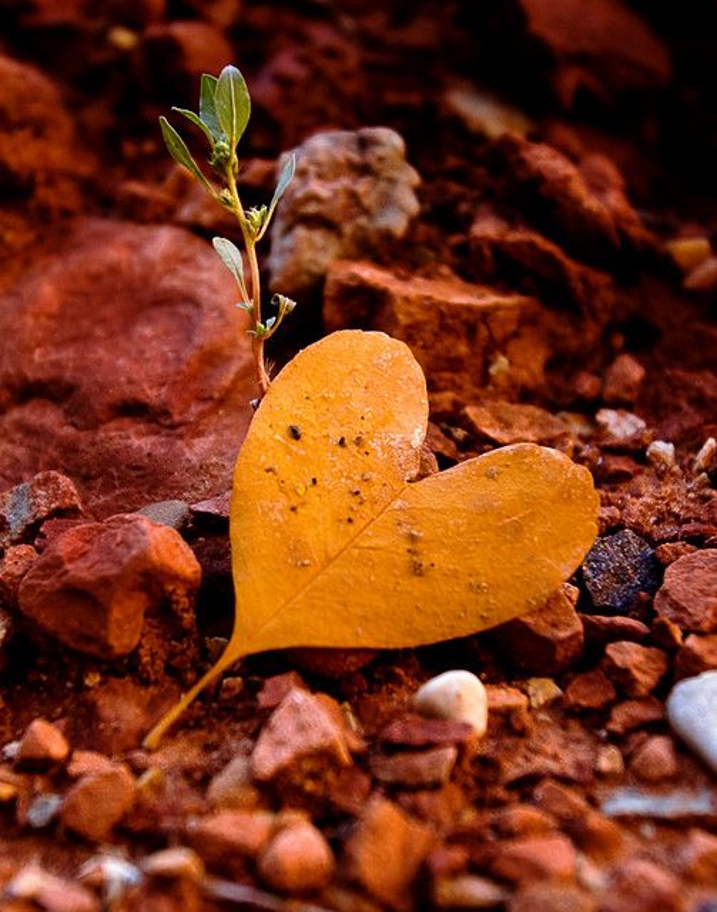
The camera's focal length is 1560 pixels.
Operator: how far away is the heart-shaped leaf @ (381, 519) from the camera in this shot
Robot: ~8.6 in.
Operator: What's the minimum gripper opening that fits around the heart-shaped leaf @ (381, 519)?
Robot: ~2.0 in.
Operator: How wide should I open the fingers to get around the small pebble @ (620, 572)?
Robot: ~0.4 in.
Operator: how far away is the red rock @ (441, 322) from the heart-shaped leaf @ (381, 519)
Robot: ~2.1 in.
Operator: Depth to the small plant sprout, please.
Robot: ~9.0 in.
